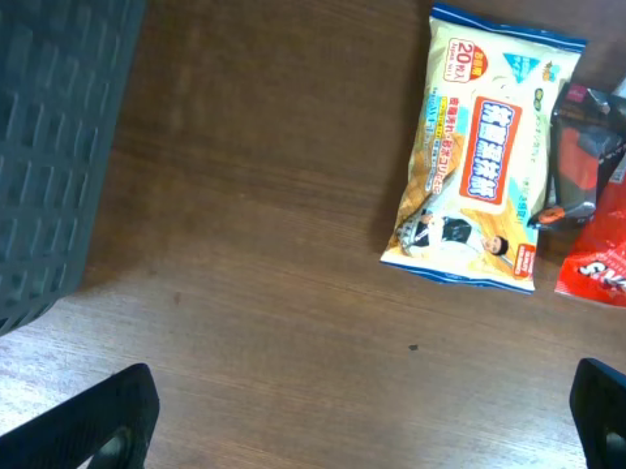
1. Does the yellow pack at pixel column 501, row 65 lie left or right of the jaws?
(A) left
(B) right
(B) right
2. The dark small packet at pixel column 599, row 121: left or right of the hand?
(A) right
(B) left
(A) right
3. how much left or right till im lined up with the dark basket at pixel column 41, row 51
(A) right: 195 mm
(B) left: 195 mm
(B) left: 195 mm
4. Determine the axial distance between the fingertips and the dark basket.
(A) 201 mm
(B) 124 mm
(A) 201 mm
5. Range to the dark small packet?
(A) 358 mm
(B) 211 mm
(A) 358 mm
